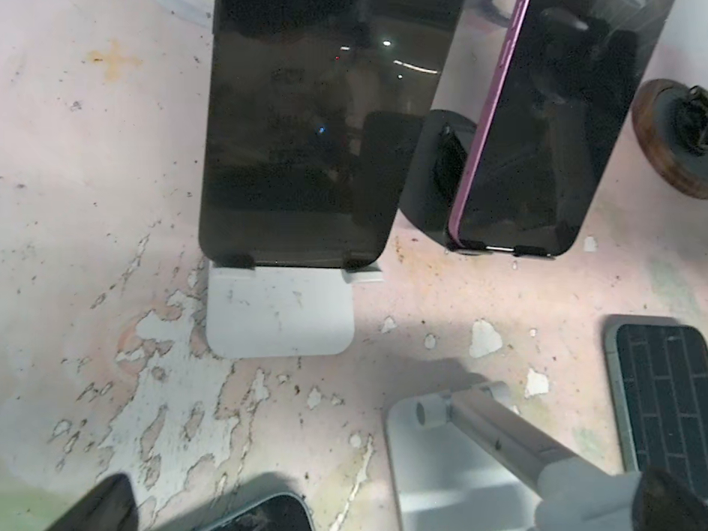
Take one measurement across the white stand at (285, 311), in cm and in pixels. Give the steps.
Actual span ~ 6.6 cm
Edge pixels: (206, 310), (353, 312)
Span in the image = sqrt((353 - 206)**2 + (312 - 310)**2) = 147 px
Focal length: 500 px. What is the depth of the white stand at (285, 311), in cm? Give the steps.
Depth = focal length * actual span / span in the image = 500 * 6.6 / 147 = 22.4 cm
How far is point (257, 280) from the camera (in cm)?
23.1
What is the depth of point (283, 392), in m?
0.225
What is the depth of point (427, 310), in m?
0.262
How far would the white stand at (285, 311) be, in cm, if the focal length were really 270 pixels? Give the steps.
Depth = focal length * actual span / span in the image = 270 * 6.6 / 147 = 12.1 cm
